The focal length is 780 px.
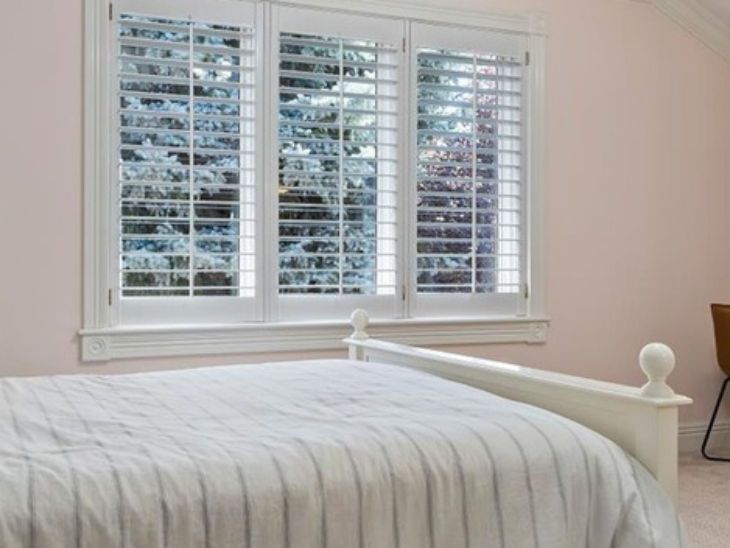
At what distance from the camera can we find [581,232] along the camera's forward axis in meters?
4.36

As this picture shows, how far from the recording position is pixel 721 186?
486 cm

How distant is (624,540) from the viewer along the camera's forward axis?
169 centimetres

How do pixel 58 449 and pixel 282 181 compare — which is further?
pixel 282 181

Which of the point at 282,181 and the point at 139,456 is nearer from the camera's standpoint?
the point at 139,456

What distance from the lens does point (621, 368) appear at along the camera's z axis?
14.7 ft

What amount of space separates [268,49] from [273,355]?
138cm

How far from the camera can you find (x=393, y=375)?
94.5 inches

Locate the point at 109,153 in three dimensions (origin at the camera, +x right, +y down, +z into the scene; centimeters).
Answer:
(-107, -50, 313)

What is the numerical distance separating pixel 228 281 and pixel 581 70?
2293 millimetres

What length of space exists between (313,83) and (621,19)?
76.1 inches

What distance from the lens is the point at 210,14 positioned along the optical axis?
3.37m

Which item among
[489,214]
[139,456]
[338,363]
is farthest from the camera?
[489,214]

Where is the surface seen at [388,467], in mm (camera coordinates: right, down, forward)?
(38, 377, 1515)

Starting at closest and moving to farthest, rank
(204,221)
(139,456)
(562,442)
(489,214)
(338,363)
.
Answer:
1. (139,456)
2. (562,442)
3. (338,363)
4. (204,221)
5. (489,214)

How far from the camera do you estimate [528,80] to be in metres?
4.20

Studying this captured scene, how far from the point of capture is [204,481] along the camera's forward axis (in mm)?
1347

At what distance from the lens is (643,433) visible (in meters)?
1.83

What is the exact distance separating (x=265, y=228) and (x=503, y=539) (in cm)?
214

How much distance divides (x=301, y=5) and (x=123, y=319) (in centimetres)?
165

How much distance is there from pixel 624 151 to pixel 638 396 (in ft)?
9.66

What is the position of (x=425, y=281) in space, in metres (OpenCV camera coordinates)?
(0.28, 0.04, 3.90)
